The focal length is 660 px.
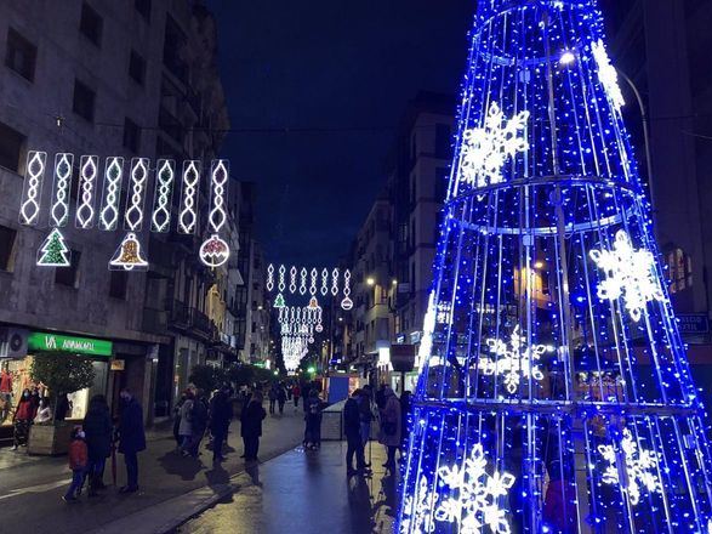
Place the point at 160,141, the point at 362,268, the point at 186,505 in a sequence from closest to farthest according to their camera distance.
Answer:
1. the point at 186,505
2. the point at 160,141
3. the point at 362,268

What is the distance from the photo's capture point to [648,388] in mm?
13196

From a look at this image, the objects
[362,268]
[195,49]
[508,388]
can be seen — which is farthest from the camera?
[362,268]

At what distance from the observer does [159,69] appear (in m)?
28.8

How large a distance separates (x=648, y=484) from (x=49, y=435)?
1605cm

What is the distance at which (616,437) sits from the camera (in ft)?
17.9

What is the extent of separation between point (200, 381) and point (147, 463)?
44.6ft

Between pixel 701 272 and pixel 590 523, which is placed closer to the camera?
pixel 590 523

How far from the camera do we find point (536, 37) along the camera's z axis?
23.7 ft

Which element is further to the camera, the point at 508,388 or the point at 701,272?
the point at 701,272

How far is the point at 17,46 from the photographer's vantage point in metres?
19.7

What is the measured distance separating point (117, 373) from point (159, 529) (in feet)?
66.5

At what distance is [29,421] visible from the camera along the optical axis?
19.6 m

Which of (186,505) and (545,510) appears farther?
(186,505)

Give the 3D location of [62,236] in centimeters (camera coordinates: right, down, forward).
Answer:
(-888, -94, 1975)

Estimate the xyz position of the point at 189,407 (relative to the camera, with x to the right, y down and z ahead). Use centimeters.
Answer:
(-446, 376, 1757)

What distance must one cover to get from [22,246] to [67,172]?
2928 mm

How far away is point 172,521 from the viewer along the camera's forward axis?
369 inches

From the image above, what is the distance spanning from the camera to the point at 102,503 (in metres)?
10.8

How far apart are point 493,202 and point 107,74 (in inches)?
837

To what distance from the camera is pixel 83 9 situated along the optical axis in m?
23.4

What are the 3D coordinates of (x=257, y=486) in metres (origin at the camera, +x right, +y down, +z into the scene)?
(-1.95, 4.35, 13.02)

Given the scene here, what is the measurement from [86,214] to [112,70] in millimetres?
6203
